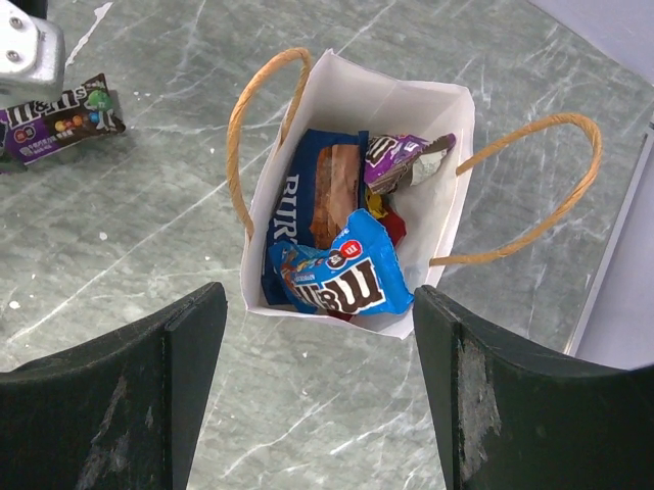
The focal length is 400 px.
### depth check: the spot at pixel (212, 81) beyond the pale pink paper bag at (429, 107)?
Yes

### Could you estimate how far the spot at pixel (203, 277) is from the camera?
38.7 cm

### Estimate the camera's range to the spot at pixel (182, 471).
10.8 cm

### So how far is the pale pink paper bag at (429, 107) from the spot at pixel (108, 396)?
22.5 cm

